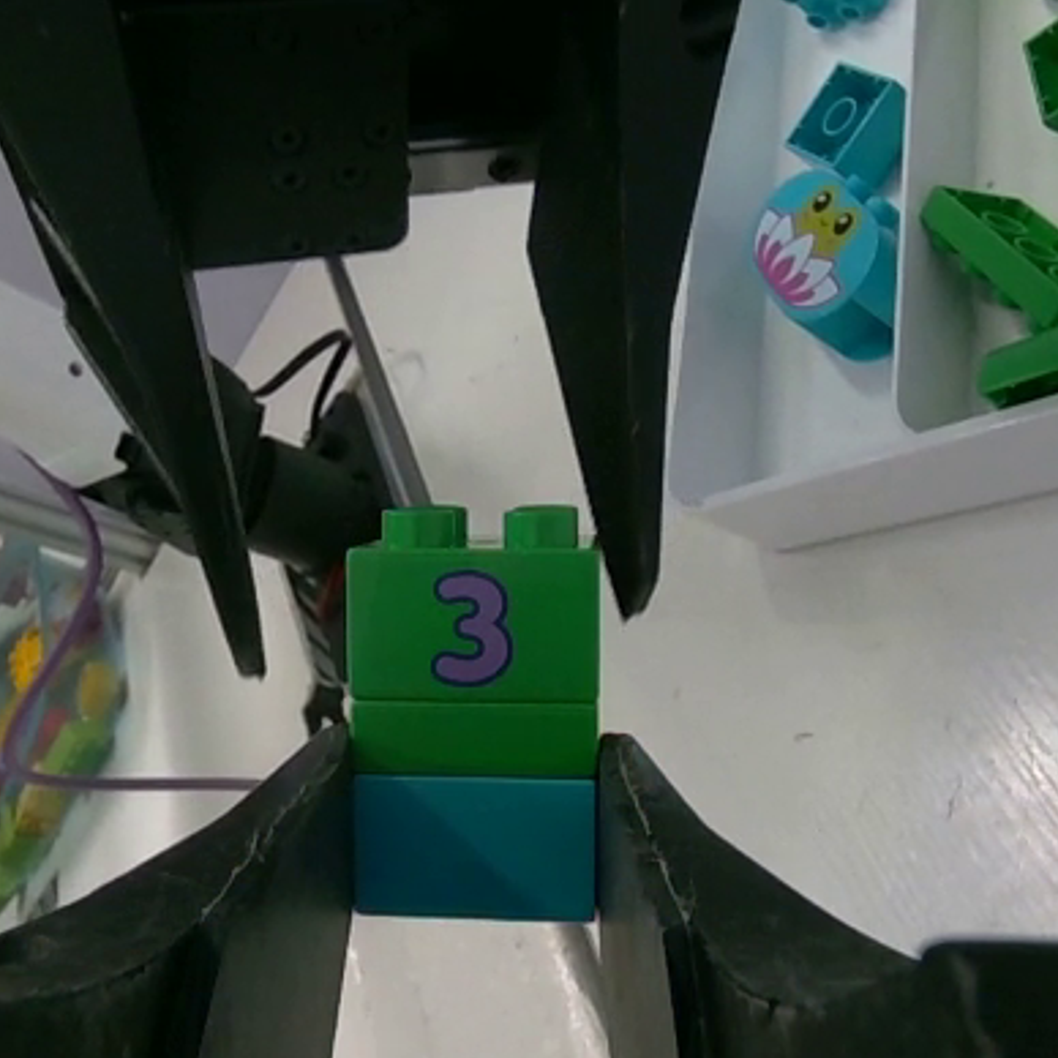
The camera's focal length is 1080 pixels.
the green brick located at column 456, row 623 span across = 1.9 centimetres
